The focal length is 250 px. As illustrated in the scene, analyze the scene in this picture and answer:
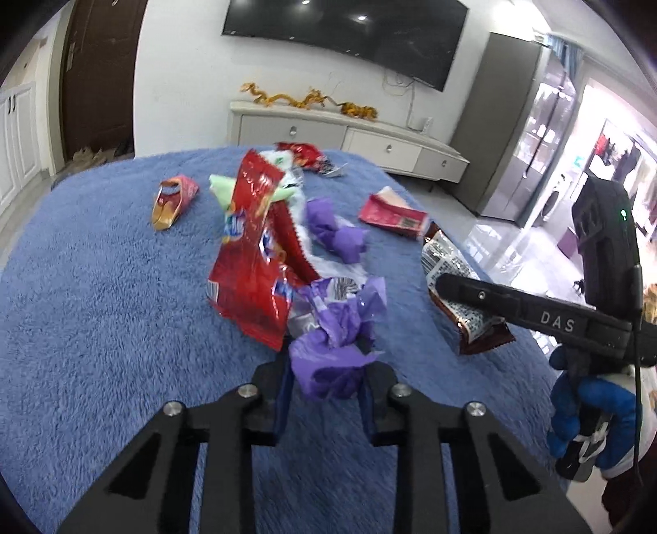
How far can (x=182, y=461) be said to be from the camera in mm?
51

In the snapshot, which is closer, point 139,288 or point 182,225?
point 139,288

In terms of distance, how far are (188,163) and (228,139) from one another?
1.04m

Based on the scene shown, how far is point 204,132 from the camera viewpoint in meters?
1.18

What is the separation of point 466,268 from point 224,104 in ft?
4.93

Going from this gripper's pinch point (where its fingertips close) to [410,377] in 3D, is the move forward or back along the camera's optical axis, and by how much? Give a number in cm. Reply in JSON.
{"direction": "forward", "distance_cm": 2.5}

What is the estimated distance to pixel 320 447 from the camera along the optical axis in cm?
11.4

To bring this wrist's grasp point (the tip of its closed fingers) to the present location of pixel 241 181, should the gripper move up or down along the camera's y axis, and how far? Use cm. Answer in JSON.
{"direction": "up", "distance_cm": 8.3}

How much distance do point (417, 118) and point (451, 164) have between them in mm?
451

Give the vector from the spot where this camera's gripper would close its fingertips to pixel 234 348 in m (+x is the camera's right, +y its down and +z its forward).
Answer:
(-0.055, 0.009, 0.013)

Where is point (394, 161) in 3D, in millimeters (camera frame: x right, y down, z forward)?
(466, -766, 1514)

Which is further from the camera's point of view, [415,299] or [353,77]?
[353,77]

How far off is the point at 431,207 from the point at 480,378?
167.7cm

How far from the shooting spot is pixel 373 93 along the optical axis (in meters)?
1.35

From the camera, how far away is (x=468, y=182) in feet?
5.83

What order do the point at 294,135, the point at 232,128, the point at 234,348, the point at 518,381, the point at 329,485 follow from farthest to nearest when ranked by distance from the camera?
the point at 294,135 → the point at 232,128 → the point at 518,381 → the point at 234,348 → the point at 329,485

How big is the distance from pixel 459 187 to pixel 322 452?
2287mm

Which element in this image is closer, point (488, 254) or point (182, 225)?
point (182, 225)

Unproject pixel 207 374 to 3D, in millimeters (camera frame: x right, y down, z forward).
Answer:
(-68, 57, 128)

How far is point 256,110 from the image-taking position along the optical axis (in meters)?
0.99

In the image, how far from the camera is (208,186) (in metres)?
0.26

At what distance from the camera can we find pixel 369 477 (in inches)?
4.11

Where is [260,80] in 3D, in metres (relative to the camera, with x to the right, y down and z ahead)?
(-0.362, -1.100, 1.067)

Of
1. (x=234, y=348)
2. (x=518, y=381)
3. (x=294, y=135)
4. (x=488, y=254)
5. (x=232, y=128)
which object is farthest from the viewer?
(x=488, y=254)

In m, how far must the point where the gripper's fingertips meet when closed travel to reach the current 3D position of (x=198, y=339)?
0.08

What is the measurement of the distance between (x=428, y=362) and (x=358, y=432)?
0.08 metres

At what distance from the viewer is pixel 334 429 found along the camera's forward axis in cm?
12.3
